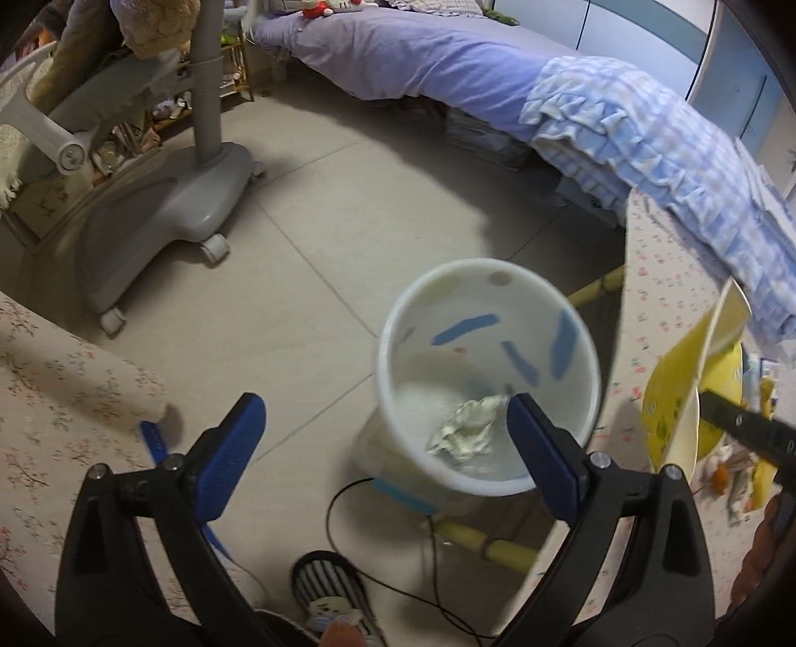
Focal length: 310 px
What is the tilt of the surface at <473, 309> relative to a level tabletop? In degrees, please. 88°
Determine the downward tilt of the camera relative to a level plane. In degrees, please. 63°
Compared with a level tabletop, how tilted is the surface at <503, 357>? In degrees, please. 81°
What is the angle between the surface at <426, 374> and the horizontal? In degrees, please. 10°
